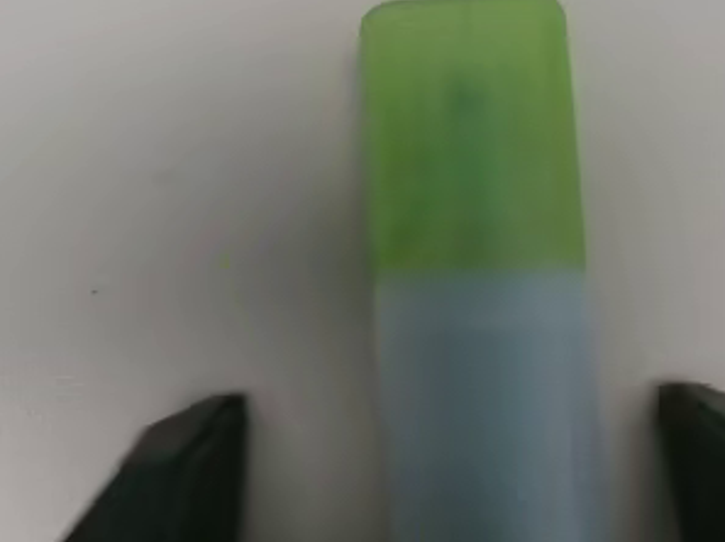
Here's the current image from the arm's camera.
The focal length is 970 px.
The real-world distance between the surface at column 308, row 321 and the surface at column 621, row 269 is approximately 0.040 meters.
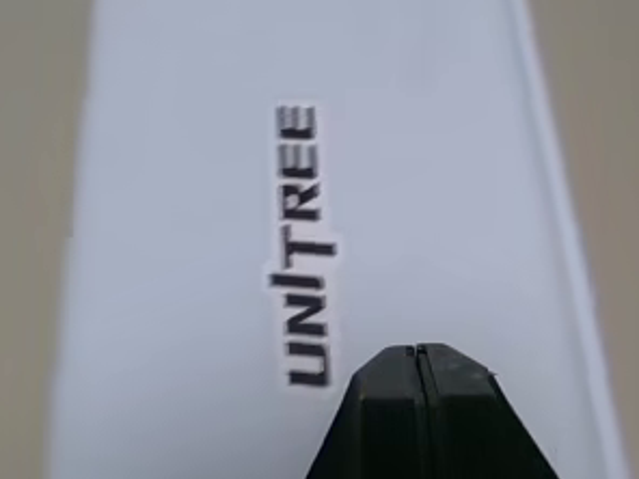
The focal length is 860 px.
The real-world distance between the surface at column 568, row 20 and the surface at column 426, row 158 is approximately 0.066 meters.
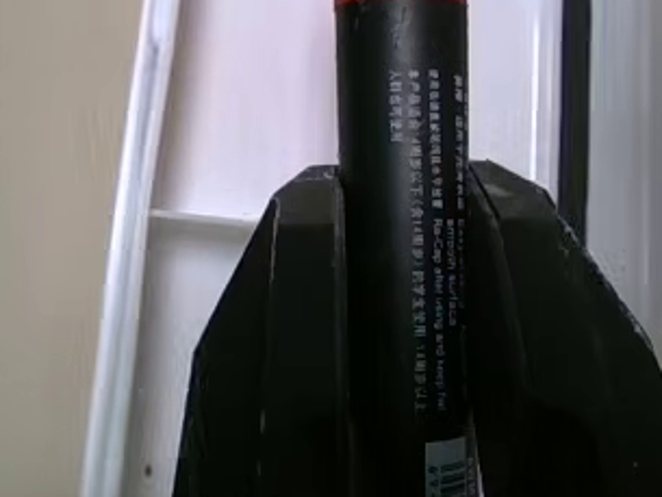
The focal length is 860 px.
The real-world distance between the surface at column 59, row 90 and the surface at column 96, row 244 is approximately 0.030 meters.
